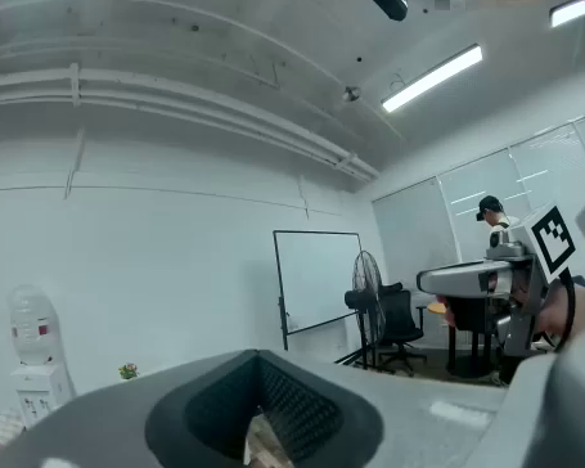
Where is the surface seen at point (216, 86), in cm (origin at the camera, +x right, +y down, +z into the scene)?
(-83.1, -181.4, 195.8)

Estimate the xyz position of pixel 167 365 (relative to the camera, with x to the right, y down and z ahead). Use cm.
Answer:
(-82.7, 90.9, 97.8)

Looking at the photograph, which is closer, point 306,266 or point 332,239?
point 306,266

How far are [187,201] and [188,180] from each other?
0.214 m

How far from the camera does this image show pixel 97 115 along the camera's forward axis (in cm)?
114.0

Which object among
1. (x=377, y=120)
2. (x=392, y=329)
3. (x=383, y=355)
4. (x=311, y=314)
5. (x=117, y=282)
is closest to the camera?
(x=117, y=282)

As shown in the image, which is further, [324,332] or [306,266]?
[324,332]

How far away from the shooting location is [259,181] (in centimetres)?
213.8

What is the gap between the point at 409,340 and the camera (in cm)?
180.5

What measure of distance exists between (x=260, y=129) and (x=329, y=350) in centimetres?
254.8

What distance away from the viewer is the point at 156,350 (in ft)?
3.376

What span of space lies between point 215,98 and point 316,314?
2.025m

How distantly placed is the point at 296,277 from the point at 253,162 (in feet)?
4.595

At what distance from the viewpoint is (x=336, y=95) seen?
8.409 feet

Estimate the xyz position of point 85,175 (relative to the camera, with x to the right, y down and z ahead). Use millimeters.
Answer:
(-1587, -522, 992)

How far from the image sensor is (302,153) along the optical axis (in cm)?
226.3

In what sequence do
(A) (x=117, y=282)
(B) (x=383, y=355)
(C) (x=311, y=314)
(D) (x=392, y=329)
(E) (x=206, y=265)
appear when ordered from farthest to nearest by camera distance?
(B) (x=383, y=355) > (D) (x=392, y=329) > (C) (x=311, y=314) > (E) (x=206, y=265) > (A) (x=117, y=282)

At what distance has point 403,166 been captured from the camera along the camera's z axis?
113.48 inches

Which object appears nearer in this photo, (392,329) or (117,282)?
(117,282)

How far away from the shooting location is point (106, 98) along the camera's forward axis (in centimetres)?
91.3

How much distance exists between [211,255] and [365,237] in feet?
8.426

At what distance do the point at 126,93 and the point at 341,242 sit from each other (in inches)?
93.61

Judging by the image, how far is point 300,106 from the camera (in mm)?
2551
